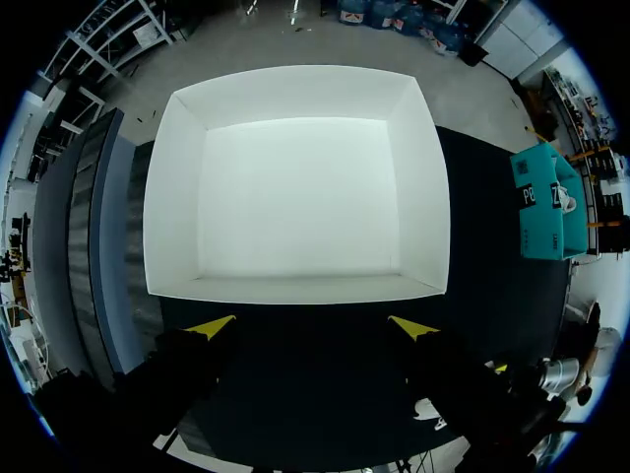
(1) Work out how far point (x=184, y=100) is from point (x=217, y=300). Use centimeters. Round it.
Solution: I get 32 cm.
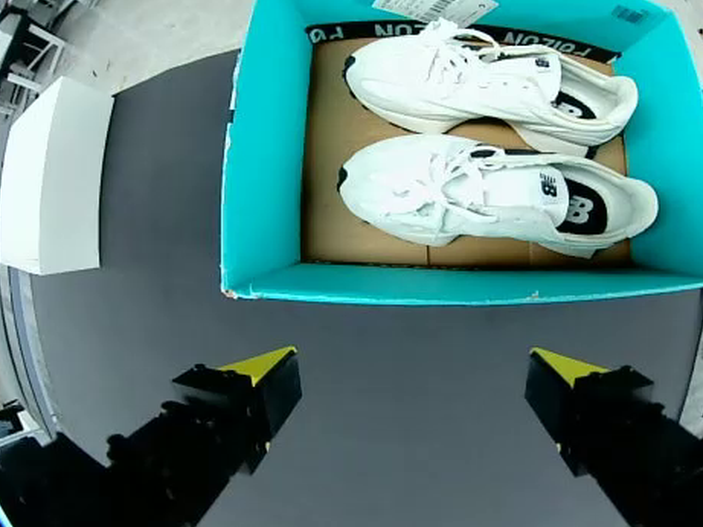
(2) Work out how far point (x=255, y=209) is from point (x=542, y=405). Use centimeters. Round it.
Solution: I get 23 cm.
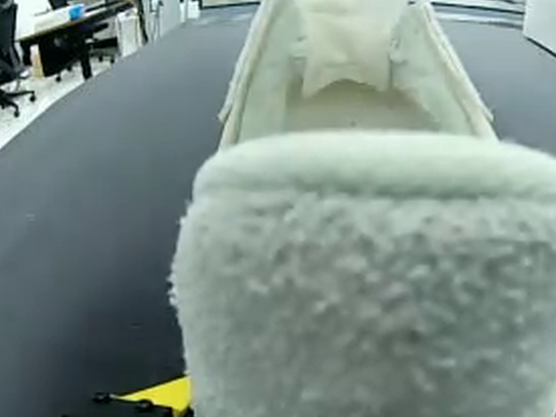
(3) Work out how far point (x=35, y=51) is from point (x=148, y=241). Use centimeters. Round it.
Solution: I get 496 cm.
